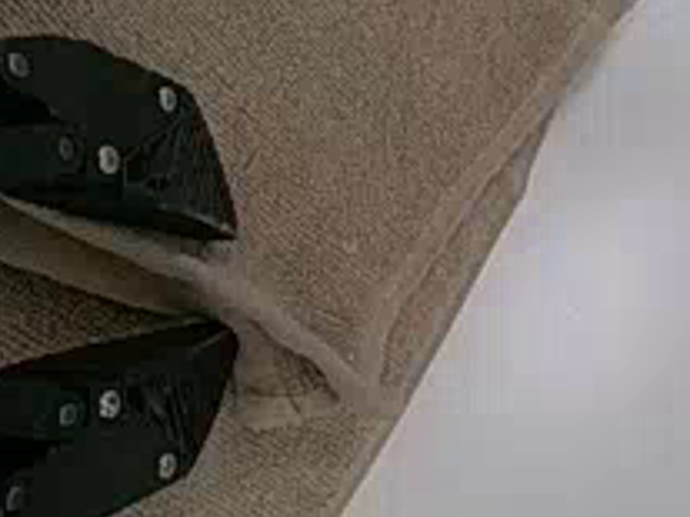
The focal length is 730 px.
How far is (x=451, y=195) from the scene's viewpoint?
255 mm

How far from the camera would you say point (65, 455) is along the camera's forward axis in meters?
0.153

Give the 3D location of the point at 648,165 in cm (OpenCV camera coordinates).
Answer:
(14.0, -4.4, 31.6)

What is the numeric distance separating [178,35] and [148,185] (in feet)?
0.216

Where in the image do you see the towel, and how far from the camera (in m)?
[398,61], 0.253 m

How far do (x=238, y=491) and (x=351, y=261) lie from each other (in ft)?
0.253

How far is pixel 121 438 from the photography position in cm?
16.5

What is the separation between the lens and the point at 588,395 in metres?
0.289

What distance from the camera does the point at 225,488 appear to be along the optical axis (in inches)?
8.50

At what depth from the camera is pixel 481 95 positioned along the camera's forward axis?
0.868ft

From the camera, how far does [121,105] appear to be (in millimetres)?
175

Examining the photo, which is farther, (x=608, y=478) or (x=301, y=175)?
(x=608, y=478)

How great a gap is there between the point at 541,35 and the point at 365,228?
11.1 centimetres

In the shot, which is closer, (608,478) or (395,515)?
(395,515)

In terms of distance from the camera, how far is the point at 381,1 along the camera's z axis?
0.253 m

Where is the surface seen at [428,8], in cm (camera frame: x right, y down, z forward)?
(3.1, -9.0, 26.1)

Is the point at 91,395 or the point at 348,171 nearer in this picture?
the point at 91,395

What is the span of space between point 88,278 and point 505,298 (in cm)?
14.6
